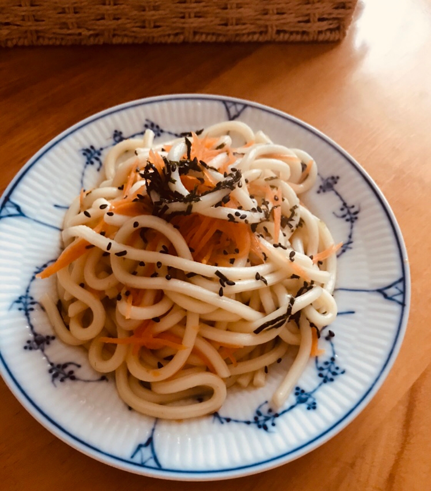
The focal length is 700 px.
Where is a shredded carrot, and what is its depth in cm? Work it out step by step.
Pixel: (148, 340)
Endpoints: (99, 339), (181, 342)
Size in pixels = sqrt((181 - 99)^2 + (342 - 339)^2) = 82 px
Physical size ≈ 4.4 cm
Distance = focal length * physical size / size in pixels = 700 * 4.4 / 82 = 37.6 cm
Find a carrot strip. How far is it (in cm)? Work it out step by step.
Pixel: (70, 254)
Endpoints: (40, 278), (105, 224)
Size in pixels = sqrt((105 - 40)^2 + (278 - 224)^2) = 85 px
Physical size ≈ 4.7 cm
Distance = focal length * physical size / size in pixels = 700 * 4.7 / 85 = 38.7 cm
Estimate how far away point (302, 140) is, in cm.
44.8
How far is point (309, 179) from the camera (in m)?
0.44
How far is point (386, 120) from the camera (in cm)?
50.9
